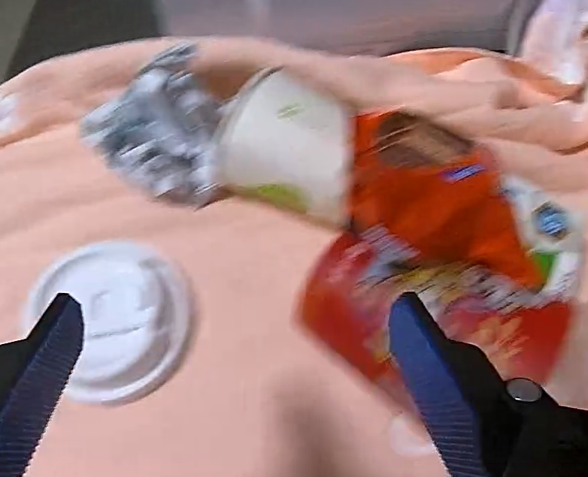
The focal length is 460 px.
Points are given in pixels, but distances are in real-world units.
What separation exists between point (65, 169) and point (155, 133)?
0.083m

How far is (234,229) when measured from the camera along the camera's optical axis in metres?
0.253

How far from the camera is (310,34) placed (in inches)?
11.03

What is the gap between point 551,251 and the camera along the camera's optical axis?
197 millimetres

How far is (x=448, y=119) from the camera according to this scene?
0.256m

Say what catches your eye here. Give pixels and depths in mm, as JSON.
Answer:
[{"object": "orange snack bag", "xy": [437, 184], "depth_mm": 157}, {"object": "white paper cup", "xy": [286, 154], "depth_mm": 216}, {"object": "red paper cup", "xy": [459, 312], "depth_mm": 156}, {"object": "crumpled foil wad", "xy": [151, 131], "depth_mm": 237}, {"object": "white plastic lid", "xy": [113, 327], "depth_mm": 205}]

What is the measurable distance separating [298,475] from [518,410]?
5.67 inches

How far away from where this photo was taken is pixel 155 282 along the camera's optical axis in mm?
220

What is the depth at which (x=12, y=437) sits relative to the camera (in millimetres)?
66

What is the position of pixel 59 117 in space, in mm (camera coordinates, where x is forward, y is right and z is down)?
(293, -167, -84)

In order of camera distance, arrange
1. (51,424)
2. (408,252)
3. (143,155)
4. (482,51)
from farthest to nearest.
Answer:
(482,51) → (143,155) → (51,424) → (408,252)

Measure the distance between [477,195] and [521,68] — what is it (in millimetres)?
180

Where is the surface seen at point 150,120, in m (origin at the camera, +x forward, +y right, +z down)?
(0.236, -0.078, -0.063)

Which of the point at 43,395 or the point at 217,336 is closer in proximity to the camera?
the point at 43,395

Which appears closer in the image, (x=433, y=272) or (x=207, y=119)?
(x=433, y=272)

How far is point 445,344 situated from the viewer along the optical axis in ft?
0.299

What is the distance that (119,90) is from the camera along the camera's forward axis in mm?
285

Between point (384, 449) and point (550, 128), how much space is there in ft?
0.705
